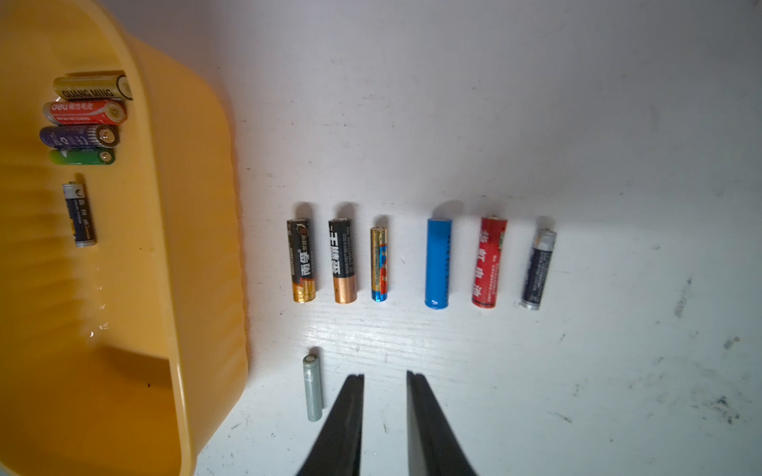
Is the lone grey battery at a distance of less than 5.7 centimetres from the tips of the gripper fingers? No
